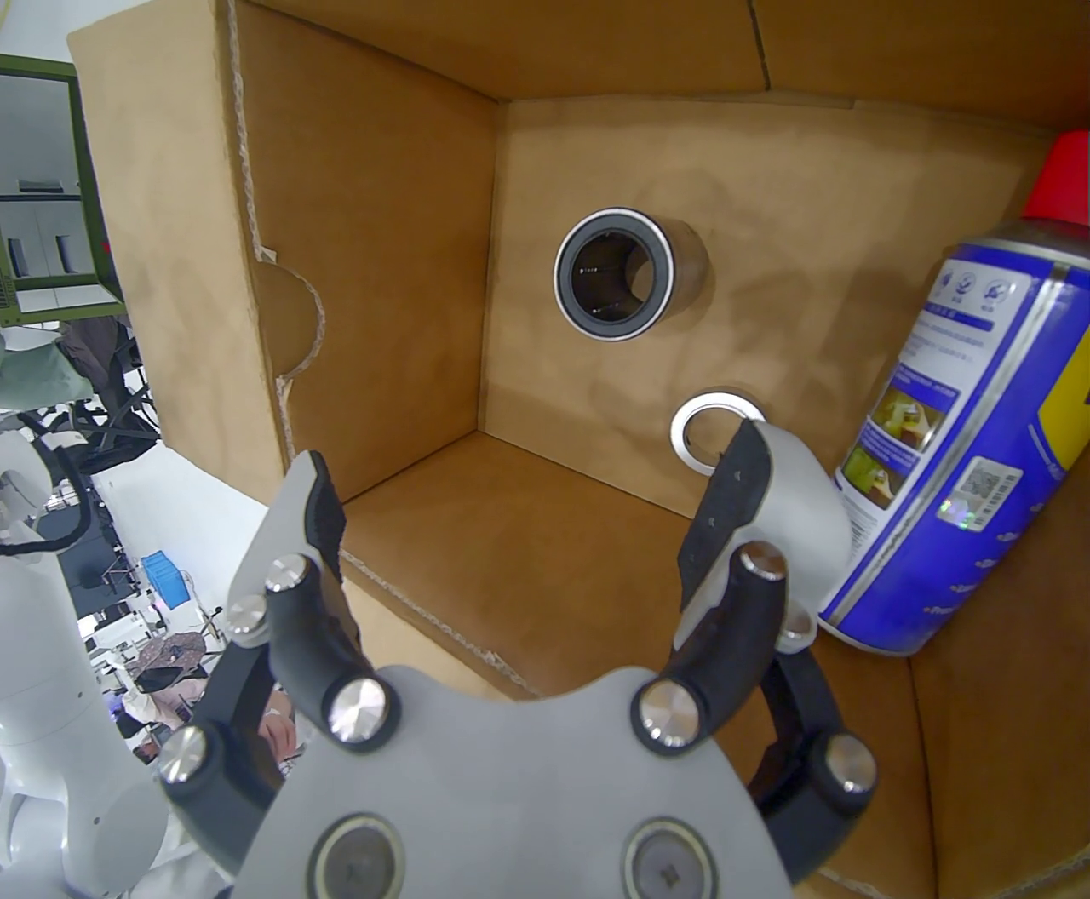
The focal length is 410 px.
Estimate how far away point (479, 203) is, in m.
0.24
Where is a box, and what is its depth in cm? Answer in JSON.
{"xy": [398, 163], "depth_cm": 19.2}
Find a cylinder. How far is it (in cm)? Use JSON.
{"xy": [626, 270], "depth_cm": 21.6}
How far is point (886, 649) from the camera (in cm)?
15.4
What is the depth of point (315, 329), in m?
0.19
